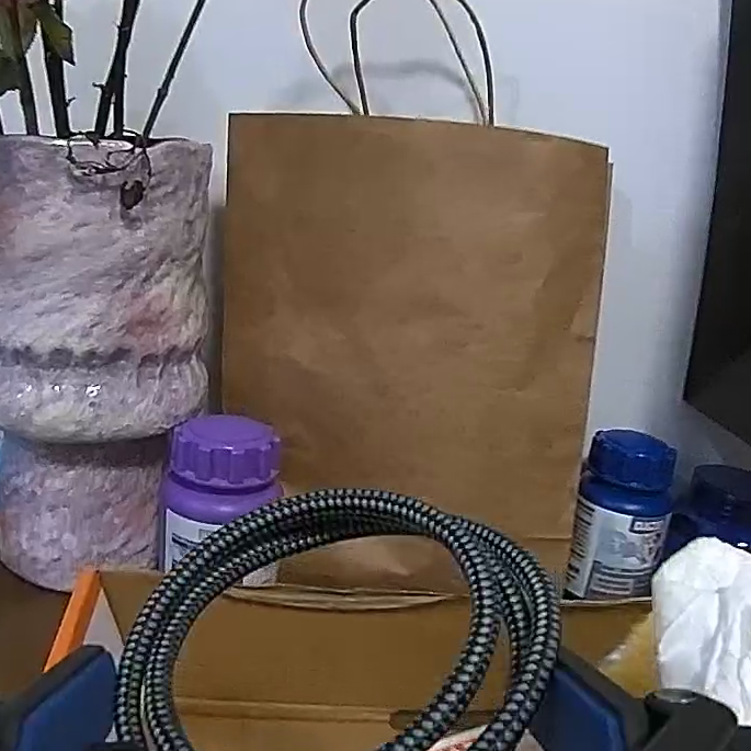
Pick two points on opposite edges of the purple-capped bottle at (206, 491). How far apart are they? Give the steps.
Real size: about 6.0 cm
Edges: (160, 492), (280, 490)
Size in pixels = sqrt((280 - 160)^2 + (492 - 490)^2) = 120 px
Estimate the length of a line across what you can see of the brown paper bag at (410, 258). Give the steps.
Real size: about 20.2 cm
Edges: (225, 237), (600, 280)
Size in pixels = sqrt((600 - 225)^2 + (280 - 237)^2) = 377 px
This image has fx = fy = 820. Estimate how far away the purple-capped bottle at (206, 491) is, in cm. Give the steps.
Depth = focal length * real size / size in pixels = 820 * 6.0 / 120 = 41.0 cm
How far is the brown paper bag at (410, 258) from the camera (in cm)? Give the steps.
Depth = focal length * real size / size in pixels = 820 * 20.2 / 377 = 43.9 cm
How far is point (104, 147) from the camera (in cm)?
34.1
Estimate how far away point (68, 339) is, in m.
0.365
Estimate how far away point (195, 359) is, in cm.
42.9
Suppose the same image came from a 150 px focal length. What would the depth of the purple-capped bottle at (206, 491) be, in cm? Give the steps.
Depth = focal length * real size / size in pixels = 150 * 6.0 / 120 = 7.5 cm
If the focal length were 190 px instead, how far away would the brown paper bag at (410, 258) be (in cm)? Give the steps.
Depth = focal length * real size / size in pixels = 190 * 20.2 / 377 = 10.2 cm
